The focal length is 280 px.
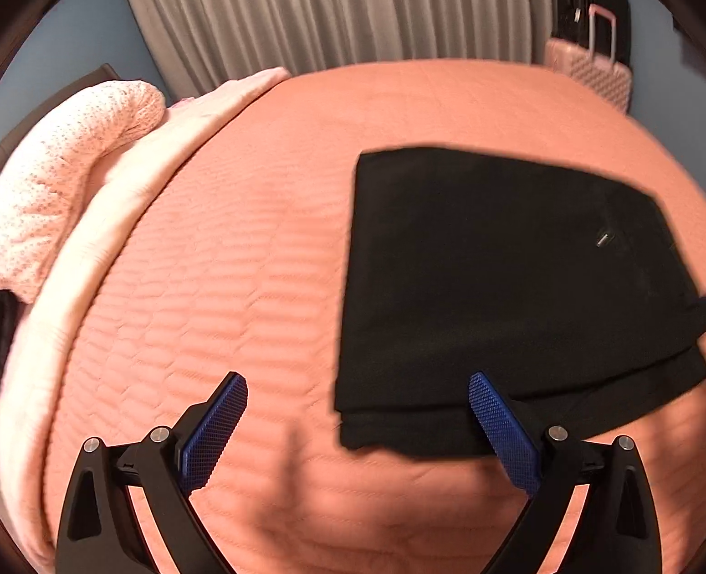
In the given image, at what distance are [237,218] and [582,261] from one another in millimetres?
340

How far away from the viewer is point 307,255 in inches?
9.52

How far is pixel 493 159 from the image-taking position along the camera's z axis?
0.743 feet

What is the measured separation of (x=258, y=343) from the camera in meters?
0.20

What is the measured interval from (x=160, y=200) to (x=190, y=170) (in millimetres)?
89

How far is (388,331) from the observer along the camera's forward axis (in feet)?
0.50

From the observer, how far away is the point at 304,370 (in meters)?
0.18

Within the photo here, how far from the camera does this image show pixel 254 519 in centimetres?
12.4

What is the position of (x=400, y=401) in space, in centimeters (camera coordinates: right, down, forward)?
(2.3, 5.7, 13.0)

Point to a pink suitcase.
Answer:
(593, 76)

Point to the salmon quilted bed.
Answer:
(229,281)

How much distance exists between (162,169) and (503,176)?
0.59m

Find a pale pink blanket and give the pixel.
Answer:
[128, 185]

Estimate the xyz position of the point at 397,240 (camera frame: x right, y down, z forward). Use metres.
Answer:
(0.031, -0.032, 0.189)

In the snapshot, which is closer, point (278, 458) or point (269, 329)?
point (278, 458)

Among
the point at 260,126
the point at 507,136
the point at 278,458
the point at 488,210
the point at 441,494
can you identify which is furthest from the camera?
the point at 260,126

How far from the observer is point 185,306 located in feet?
0.79

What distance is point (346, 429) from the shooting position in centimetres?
13.5

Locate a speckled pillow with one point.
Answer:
(60, 172)

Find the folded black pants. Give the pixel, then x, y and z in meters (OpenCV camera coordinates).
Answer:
(507, 281), at (0.095, -0.004, 0.156)

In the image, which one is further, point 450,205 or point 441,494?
point 450,205

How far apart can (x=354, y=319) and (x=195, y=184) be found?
412 millimetres
